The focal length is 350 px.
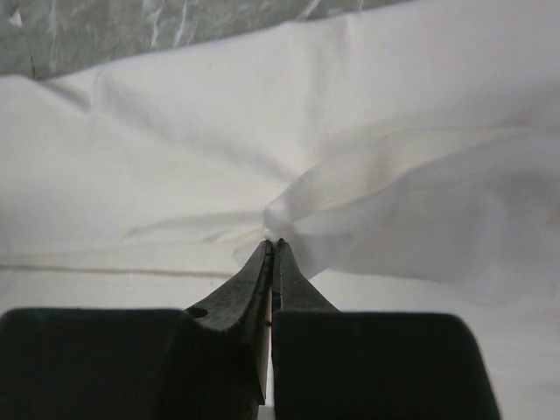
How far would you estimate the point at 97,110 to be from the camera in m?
0.223

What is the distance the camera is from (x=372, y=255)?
0.209 m

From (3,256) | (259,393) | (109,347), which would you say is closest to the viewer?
(109,347)

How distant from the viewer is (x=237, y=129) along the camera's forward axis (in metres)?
0.208

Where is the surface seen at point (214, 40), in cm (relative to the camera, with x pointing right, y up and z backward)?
(-4.2, 9.7, -19.8)

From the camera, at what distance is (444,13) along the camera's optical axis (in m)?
0.173

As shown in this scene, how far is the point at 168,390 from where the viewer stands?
0.103ft

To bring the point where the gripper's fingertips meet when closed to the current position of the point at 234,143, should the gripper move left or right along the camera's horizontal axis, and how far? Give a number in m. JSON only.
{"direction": "left", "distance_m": 0.027}

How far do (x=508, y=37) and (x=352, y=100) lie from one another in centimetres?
8.2

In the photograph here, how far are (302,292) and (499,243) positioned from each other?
0.497 ft

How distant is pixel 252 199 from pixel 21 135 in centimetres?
17.2

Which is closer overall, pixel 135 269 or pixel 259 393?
pixel 259 393

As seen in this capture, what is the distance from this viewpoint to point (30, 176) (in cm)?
24.5

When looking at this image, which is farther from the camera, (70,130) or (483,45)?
(70,130)

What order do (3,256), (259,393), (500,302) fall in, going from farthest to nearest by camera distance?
(3,256), (500,302), (259,393)

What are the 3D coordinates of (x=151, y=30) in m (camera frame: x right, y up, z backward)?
(-0.081, 0.106, -0.203)

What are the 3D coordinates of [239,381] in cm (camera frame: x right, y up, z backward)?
(-0.8, -3.0, -5.9)

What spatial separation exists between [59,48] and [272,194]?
0.166m

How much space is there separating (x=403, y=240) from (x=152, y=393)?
190mm

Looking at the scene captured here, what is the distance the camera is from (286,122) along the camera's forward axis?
20.2 cm

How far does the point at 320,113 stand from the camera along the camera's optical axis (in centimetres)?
19.7

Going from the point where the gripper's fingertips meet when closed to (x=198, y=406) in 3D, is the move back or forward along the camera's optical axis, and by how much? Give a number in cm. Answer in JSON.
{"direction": "back", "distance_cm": 10.8}

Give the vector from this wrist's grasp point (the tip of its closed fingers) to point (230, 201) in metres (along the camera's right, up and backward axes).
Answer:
(-0.031, 0.023, -0.071)

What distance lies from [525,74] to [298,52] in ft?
0.386

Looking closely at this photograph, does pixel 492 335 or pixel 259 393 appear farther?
pixel 492 335

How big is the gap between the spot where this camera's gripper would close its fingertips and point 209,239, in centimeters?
9.4

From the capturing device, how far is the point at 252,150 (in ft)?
0.688
